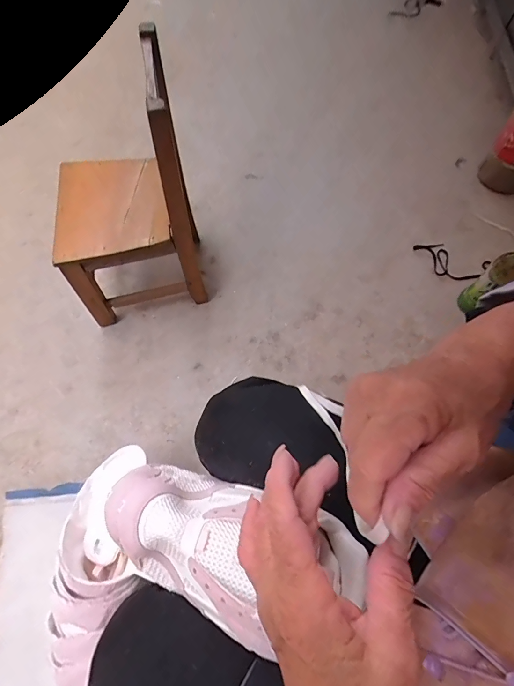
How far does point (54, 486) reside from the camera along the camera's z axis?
73.5cm

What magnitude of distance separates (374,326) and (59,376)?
0.775 meters

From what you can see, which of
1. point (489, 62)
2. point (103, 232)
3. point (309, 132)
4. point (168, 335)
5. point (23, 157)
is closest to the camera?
point (103, 232)

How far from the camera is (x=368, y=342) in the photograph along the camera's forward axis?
0.885 meters

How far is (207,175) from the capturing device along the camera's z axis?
3.356 feet

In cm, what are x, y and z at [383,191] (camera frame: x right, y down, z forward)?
(38.2, -45.7, 108.1)

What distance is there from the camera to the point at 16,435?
77.8cm

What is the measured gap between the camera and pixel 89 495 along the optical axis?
1.966 ft

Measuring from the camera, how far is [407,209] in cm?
107.8

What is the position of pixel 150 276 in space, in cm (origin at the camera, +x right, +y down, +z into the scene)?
(-28.5, -17.8, 95.6)

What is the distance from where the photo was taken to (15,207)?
1.059m

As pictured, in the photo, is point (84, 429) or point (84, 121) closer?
point (84, 429)

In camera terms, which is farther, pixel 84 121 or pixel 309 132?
pixel 309 132

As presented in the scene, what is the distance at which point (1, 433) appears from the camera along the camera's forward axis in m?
0.781

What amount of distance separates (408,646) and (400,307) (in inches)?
33.29

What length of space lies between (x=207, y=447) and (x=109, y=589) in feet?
0.999

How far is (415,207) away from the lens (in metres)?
1.095

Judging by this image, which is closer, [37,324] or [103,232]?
[103,232]

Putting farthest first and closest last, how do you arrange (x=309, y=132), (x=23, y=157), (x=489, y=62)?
(x=489, y=62), (x=309, y=132), (x=23, y=157)

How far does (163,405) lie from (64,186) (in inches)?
19.46

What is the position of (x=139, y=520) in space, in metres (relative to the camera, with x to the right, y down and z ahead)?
(-0.102, 0.154, 0.310)

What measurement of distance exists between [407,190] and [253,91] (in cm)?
63.1

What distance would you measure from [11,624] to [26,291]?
28.19 inches
